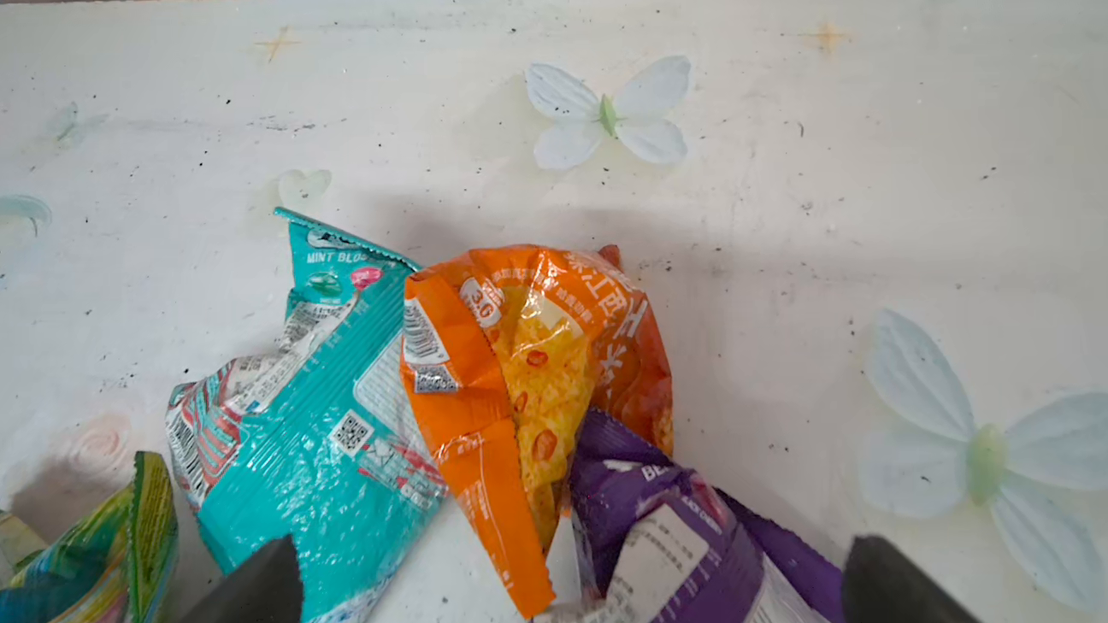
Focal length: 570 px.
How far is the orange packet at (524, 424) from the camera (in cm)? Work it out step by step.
Real size ≈ 9.2 cm
Edges: (436, 460), (668, 366)
Apparent size = √((668 − 436)² + (460 − 366)²) = 250 px
Depth = focal length × real size / apparent size = 570 × 9.2 / 250 = 21.0 cm
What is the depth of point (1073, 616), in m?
0.205
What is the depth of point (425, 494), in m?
0.225
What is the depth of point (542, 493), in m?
0.178
